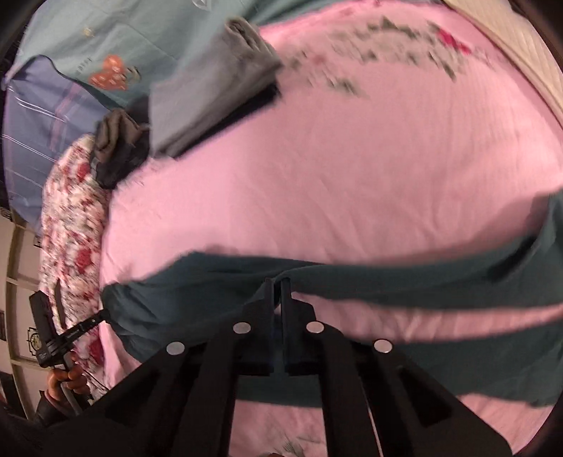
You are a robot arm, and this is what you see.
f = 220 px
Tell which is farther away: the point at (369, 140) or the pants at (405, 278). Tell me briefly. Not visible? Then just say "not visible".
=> Farther: the point at (369, 140)
